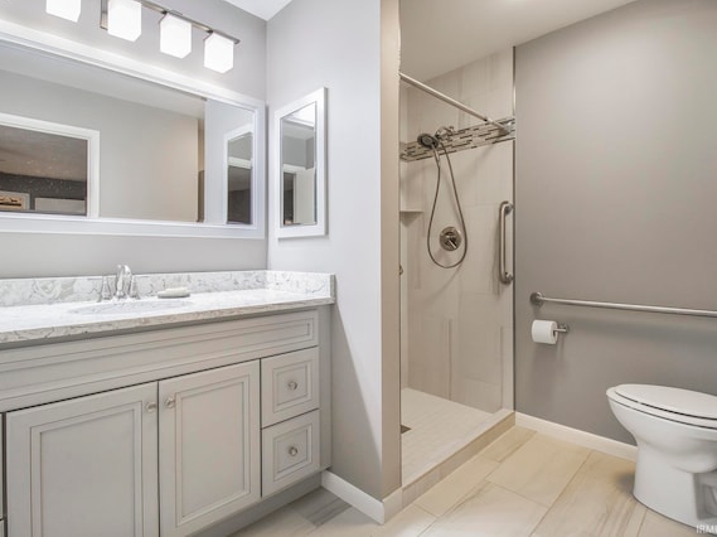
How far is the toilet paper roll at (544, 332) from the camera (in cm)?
209.2
